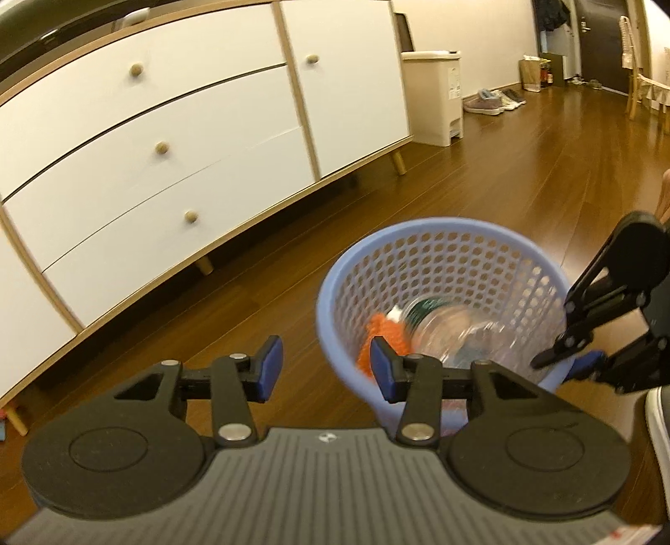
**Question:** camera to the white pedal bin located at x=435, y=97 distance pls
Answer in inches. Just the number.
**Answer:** 40.2

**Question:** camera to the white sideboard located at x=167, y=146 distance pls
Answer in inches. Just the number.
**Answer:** 18.3

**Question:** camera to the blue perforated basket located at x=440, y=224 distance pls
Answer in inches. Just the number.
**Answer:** 12.8

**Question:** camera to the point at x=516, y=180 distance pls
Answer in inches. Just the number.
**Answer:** 32.7

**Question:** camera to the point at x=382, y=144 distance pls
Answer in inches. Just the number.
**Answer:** 32.4

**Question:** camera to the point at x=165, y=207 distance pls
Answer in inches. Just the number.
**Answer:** 20.0

